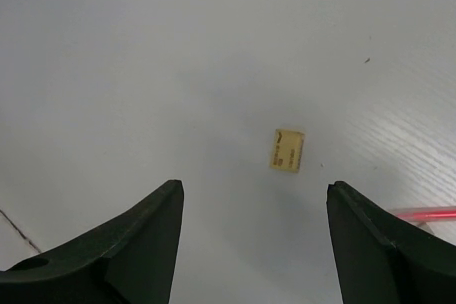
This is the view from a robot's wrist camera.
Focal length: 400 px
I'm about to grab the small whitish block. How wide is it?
2.2 centimetres

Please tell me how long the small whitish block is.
3.1 centimetres

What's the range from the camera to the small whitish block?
31.1 centimetres

